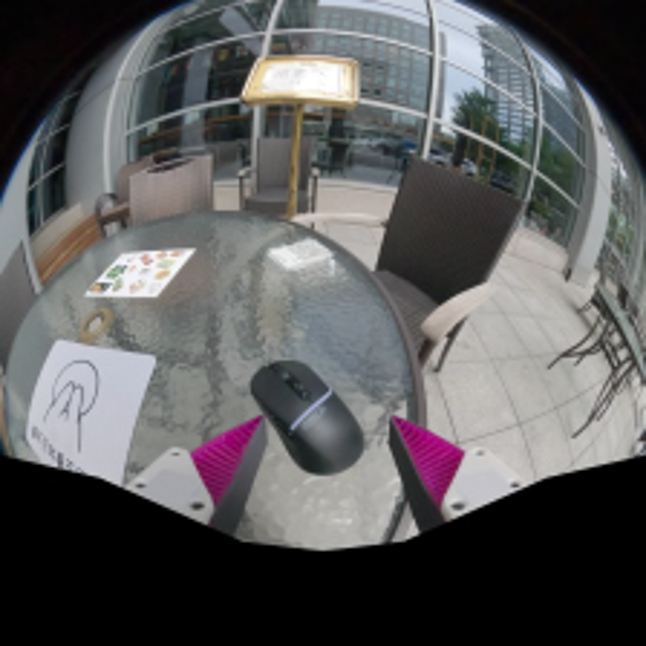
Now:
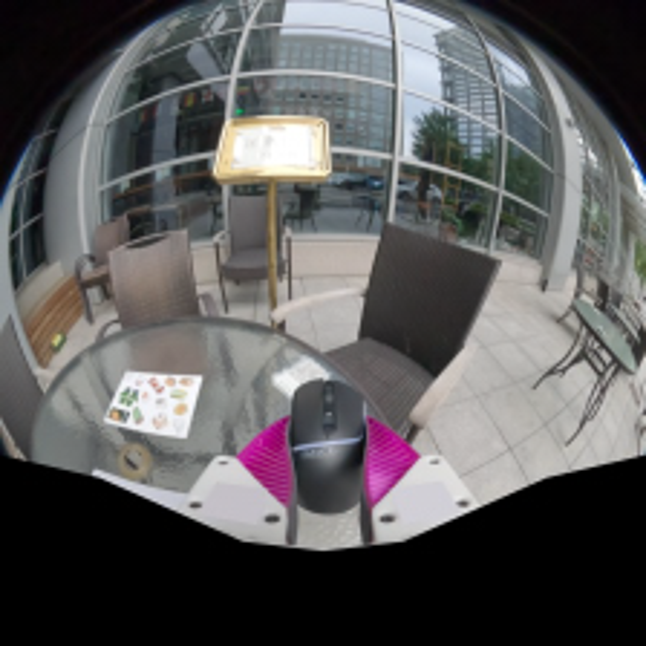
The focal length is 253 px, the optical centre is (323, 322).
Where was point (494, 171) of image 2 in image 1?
[529, 151]
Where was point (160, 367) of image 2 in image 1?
[155, 247]
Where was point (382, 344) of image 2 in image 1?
[399, 278]
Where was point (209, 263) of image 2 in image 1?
[232, 198]
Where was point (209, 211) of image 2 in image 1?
[237, 157]
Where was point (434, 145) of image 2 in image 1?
[471, 118]
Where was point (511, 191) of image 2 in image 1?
[544, 174]
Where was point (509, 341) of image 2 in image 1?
[528, 316]
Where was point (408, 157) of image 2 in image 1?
[444, 122]
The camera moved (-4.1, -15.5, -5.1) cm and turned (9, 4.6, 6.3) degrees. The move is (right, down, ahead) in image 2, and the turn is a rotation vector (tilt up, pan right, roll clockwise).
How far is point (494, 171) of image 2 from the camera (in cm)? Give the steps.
Same point in image 1: (529, 151)
Lens distortion: too large to triangulate
Depth ≈ 241.4 cm
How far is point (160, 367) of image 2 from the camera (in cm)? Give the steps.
Same point in image 1: (155, 247)
Lens distortion: too large to triangulate
Depth ≈ 47.8 cm
